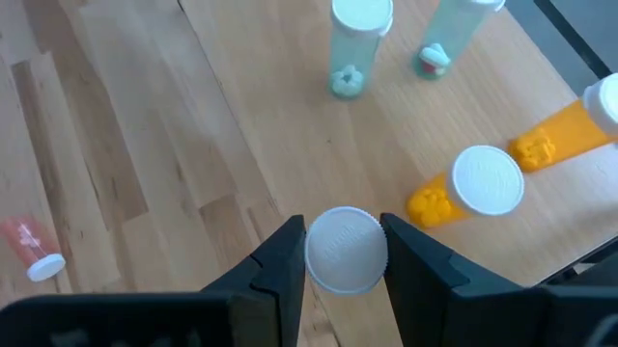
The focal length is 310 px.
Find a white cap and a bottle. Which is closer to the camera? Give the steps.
White cap: pixel (346, 250), depth: about 9.3 cm
Bottle: pixel (361, 17), depth: about 12.9 cm
Depths: 9.3 < 12.9
Answer: white cap
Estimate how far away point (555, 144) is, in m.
0.159
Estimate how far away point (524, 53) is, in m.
0.205
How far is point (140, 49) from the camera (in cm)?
36.4
